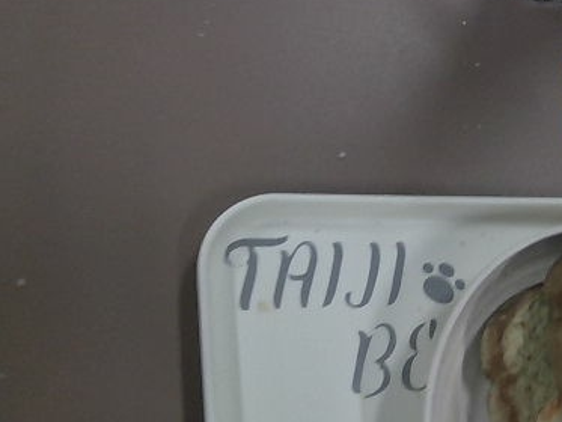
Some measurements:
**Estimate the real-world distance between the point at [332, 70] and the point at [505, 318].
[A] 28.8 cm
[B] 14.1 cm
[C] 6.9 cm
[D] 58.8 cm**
B

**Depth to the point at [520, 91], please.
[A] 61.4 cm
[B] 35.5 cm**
B

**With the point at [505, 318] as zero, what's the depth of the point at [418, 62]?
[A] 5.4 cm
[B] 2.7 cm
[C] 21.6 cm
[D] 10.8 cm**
A

